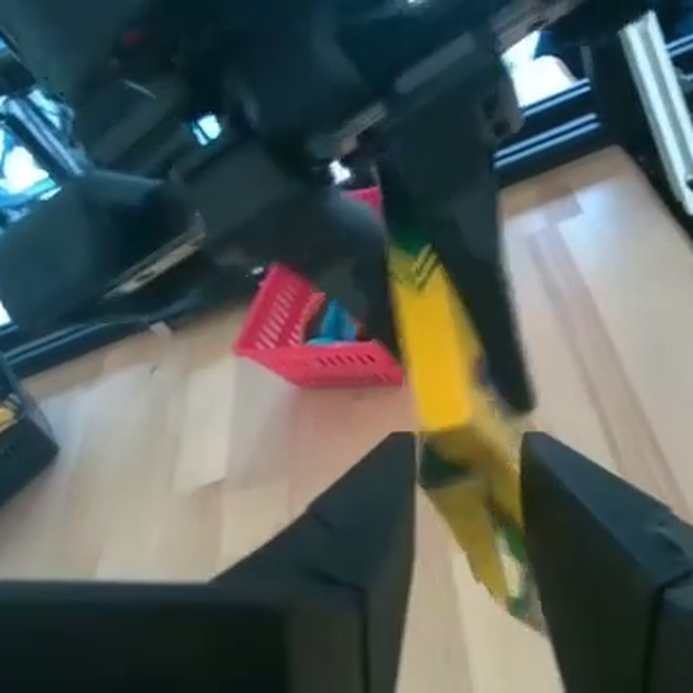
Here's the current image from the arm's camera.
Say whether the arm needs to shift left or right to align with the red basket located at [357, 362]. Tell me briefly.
Left.
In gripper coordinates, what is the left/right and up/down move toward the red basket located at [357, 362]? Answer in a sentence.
It's 4.2 cm to the left and 8.2 cm down in the gripper's frame.
